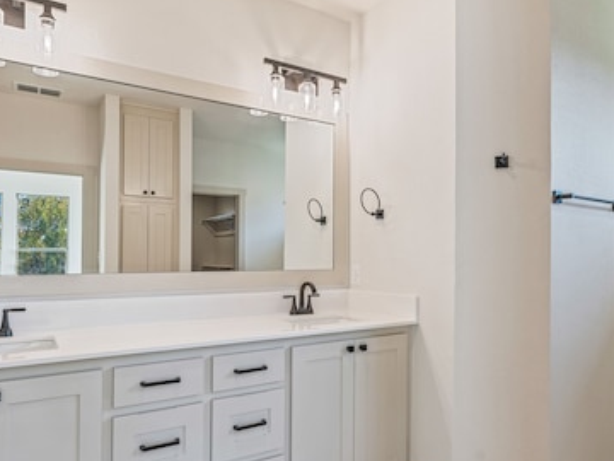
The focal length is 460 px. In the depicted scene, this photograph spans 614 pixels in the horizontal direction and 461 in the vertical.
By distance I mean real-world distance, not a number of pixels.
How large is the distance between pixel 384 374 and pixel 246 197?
115cm

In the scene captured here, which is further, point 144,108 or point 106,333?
point 144,108

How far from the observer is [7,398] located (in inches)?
51.0

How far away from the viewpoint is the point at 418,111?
2.36 metres

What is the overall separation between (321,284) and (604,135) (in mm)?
1591

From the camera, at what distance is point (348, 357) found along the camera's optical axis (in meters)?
2.06

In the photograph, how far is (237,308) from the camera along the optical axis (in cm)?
234

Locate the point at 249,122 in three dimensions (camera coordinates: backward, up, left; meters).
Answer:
(-2.48, 0.57, 0.31)

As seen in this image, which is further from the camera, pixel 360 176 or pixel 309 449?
pixel 360 176

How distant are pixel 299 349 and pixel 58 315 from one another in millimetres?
1018

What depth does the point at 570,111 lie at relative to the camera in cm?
217

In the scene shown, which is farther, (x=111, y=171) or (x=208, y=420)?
(x=111, y=171)

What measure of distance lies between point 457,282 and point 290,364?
0.86 m

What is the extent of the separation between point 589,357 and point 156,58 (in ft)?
8.11

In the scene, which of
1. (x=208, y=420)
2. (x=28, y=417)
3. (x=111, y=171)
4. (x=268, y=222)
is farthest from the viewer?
(x=268, y=222)

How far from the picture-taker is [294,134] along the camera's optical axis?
263 cm

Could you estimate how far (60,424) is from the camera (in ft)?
4.50

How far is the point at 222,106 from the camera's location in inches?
93.7

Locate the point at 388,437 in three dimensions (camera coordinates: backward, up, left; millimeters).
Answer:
(-2178, -1022, -393)

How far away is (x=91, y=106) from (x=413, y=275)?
5.59ft

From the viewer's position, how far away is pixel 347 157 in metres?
2.77

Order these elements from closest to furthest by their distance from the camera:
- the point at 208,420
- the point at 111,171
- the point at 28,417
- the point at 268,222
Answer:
1. the point at 28,417
2. the point at 208,420
3. the point at 111,171
4. the point at 268,222

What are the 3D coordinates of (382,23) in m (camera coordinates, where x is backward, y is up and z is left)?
(-2.64, 1.13, -0.41)
